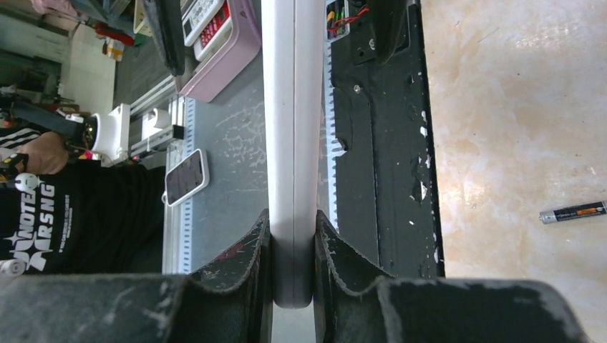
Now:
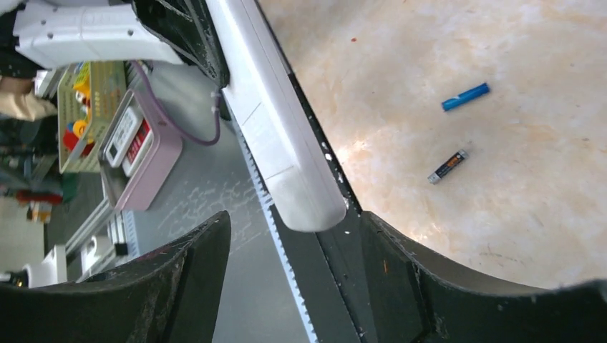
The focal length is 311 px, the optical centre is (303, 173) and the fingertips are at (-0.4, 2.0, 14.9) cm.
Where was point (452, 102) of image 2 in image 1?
out of view
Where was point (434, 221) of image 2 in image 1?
[521, 260]
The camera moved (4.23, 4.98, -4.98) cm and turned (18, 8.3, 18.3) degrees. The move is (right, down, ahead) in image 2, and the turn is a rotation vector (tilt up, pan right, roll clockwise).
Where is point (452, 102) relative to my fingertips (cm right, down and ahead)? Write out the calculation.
Match in image 1: out of view, so can't triangulate
Depth by eye ≈ 30.0 cm
Right of the camera = (x − centre x) × depth / focal length = (452 − 303) × 30.0 / 311 = 14.4 cm
Down from the camera = (y − centre y) × depth / focal length = (102 − 173) × 30.0 / 311 = -6.8 cm
Offset = (right, down, depth) − fingertips = (14.4, -6.8, 30.0) − (-0.4, 2.0, 14.9) = (14.8, -8.8, 15.1) cm
Would the fingertips close on that exact spot? no
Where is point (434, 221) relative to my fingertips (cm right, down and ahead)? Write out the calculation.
Match in image 1: (521, 260)
Lens distortion: small
Without the rotation = (521, 260) rotated by (-18, -8.3, -18.3) degrees = (509, 291)
Parallax in x = 509 − 434 = 75 px
Pixels from centre = 509 − 303 = 206 px
Depth = (focal length × move right − pixels from centre × move ahead) / parallax = (311 × 4.23 − 206 × (-4.98)) / 75 = (1315.53 − (-1025.88)) / 75 = 2341.41 / 75 = 31.2 cm
Right of the camera = (x − centre x) × depth / focal length = (434 − 303) × 31.2 / 311 = 13.1 cm
Down from the camera = (y − centre y) × depth / focal length = (221 − 173) × 31.2 / 311 = 4.8 cm
Offset = (right, down, depth) − fingertips = (13.1, 4.8, 31.2) − (-0.4, 2.0, 14.9) = (13.5, 2.8, 16.3) cm
Would the fingertips close on that exact spot? no
